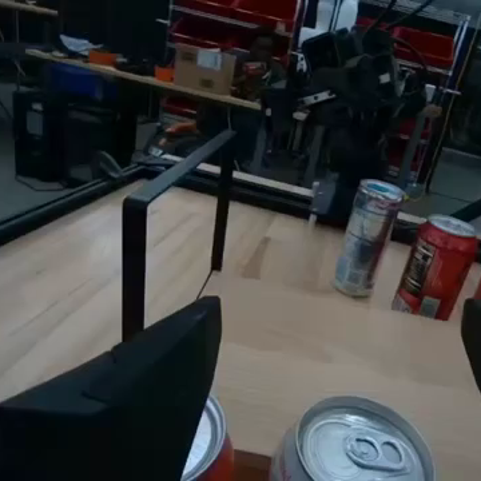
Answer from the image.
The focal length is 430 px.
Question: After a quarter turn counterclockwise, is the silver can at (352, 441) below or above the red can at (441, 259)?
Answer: below

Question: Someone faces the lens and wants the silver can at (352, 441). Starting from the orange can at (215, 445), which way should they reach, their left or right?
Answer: left

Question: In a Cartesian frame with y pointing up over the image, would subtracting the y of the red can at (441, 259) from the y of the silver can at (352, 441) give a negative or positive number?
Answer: negative

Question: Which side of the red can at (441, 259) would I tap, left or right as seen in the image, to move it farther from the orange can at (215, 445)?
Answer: left

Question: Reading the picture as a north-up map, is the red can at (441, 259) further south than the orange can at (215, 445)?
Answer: no

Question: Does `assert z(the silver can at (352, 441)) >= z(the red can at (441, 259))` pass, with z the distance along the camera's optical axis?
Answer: no

